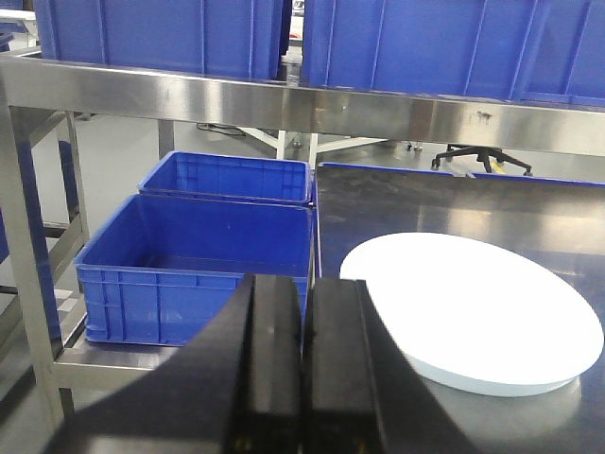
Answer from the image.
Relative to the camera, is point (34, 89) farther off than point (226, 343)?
yes
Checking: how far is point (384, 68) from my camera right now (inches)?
25.1 inches
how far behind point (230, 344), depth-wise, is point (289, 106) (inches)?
19.7 inches
